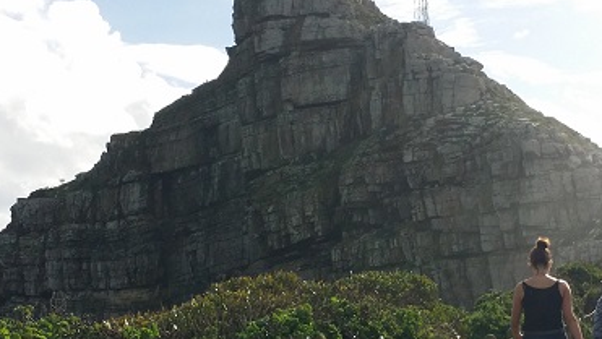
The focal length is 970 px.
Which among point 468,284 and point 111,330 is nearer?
point 111,330

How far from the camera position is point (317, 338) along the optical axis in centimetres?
844

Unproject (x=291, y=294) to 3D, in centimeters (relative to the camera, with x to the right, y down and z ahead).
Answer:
(-11, 142, 1095)

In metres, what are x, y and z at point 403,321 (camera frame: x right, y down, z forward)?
(1.09, 1.63, 10.22)

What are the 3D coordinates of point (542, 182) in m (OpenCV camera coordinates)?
(19.39, 1.04, 76.43)

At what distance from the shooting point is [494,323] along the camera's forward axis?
59.5ft

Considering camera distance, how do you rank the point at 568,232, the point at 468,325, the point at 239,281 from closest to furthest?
1. the point at 239,281
2. the point at 468,325
3. the point at 568,232

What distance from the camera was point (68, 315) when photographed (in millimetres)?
9062

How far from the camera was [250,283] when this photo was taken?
1216 cm

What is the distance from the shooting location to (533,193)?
76696 millimetres

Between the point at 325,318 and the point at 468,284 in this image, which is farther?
the point at 468,284

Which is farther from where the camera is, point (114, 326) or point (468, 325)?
point (468, 325)

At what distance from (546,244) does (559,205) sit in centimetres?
6799

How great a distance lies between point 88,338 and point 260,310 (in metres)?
2.31

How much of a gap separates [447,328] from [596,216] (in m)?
63.5

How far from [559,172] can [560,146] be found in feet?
9.17

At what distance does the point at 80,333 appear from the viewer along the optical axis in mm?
8175

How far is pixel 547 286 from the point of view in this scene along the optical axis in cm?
951

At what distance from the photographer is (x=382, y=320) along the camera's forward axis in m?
9.86

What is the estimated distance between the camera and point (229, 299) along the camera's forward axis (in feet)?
34.8

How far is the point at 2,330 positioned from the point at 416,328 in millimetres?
4536

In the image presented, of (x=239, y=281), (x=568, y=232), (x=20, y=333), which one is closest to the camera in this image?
(x=20, y=333)

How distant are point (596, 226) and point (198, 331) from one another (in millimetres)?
65185
